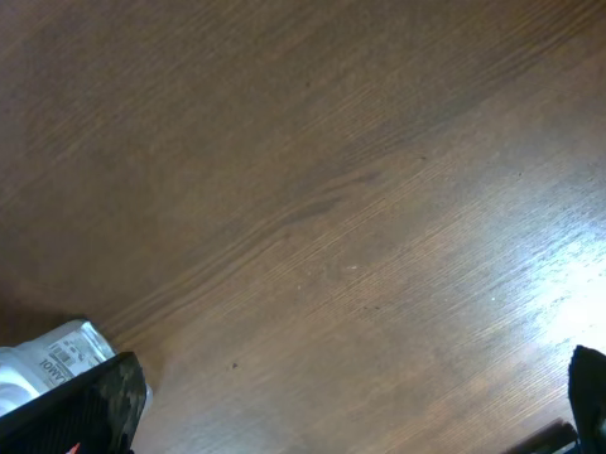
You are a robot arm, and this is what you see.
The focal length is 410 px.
sideways move to the white bottle at column 18, row 372 = 241 millimeters to the left
end effector approach distance the white bottle at column 18, row 372 = 155 millimeters
